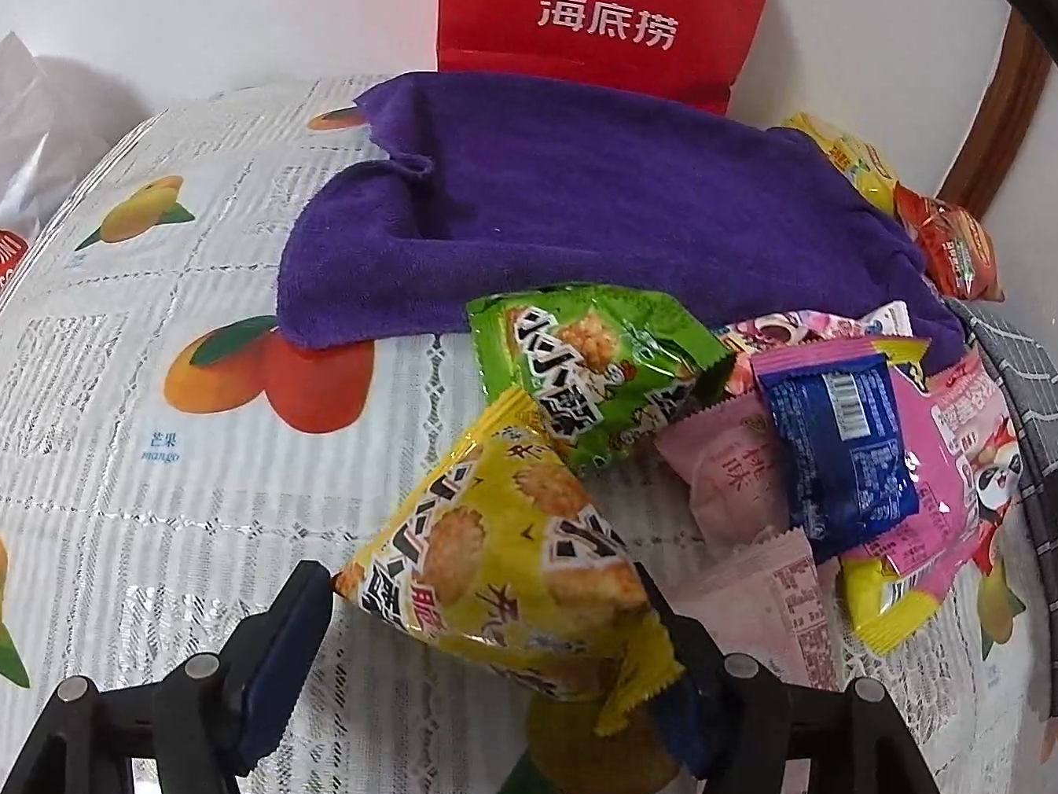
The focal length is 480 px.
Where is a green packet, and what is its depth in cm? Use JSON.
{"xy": [611, 362], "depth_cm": 12.6}
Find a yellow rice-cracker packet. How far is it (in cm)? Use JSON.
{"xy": [497, 564], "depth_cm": 8.4}
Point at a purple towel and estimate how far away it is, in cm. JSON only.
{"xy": [510, 184], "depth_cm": 22.9}
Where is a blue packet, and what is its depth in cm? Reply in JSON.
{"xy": [829, 397], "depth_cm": 12.3}
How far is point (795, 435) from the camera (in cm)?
12.7
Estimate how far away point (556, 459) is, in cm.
10.3
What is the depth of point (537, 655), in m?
0.082
